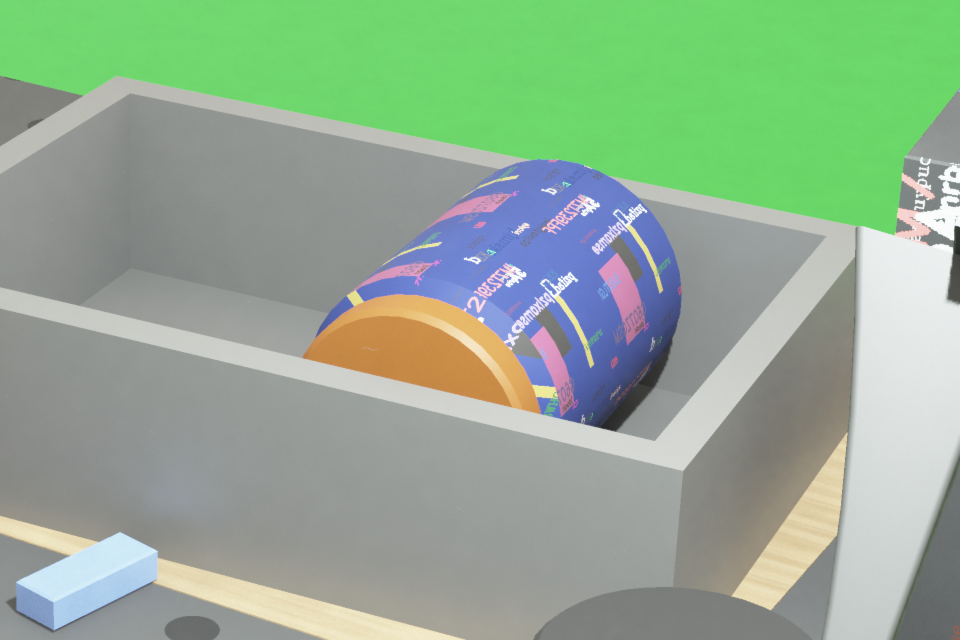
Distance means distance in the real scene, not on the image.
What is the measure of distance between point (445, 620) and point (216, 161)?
26.3cm

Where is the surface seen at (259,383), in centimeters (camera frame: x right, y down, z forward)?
(-6.7, 1.9, 87.9)

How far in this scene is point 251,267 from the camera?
1.09 metres

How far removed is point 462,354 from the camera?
2.909ft

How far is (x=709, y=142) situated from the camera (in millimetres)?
3685

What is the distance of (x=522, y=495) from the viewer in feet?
2.81

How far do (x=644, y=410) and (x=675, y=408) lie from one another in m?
0.01

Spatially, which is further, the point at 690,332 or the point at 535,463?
the point at 690,332

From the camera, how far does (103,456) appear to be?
2.999 ft

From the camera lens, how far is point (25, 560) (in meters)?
0.92

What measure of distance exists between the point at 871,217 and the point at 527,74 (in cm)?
60.4

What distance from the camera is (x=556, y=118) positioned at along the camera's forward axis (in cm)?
373.6

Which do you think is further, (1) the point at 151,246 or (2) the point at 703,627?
(1) the point at 151,246

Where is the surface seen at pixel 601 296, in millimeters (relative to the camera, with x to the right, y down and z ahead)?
(40, -8, 943)

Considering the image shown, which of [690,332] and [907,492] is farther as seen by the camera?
[690,332]

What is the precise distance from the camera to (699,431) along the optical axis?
0.85 metres

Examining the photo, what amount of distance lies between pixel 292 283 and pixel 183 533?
0.19 metres
